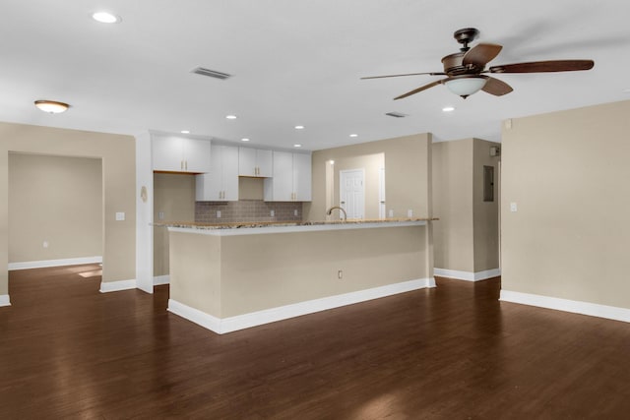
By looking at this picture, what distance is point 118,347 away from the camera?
143 inches

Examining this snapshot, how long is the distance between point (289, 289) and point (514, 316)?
258 cm

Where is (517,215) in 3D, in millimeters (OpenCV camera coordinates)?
(2651, 77, 5312)

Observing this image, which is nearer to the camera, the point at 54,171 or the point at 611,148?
the point at 611,148

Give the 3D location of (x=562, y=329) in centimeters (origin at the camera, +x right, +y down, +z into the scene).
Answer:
(254, 122, 416)

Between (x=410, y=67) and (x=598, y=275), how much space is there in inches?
134

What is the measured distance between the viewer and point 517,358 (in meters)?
3.34

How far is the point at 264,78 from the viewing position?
355 centimetres

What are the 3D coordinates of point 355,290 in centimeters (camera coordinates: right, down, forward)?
(53, 106, 531)

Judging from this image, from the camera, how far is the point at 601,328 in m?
4.19

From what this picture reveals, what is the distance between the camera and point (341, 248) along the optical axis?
202 inches

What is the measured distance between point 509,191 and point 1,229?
6.62 m

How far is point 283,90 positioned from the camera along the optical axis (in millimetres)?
3920

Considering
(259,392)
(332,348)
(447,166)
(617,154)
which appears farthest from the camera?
(447,166)

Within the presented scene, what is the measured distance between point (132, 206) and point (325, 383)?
465 cm

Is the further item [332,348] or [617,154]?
[617,154]

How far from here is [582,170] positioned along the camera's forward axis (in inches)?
187

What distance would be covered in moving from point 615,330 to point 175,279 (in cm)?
478

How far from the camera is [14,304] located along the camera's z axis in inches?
206

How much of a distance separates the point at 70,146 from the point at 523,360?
609 cm

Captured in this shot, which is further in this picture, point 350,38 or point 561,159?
point 561,159

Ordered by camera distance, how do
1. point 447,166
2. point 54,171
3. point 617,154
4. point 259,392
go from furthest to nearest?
1. point 54,171
2. point 447,166
3. point 617,154
4. point 259,392

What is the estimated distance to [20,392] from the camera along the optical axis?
9.04 ft
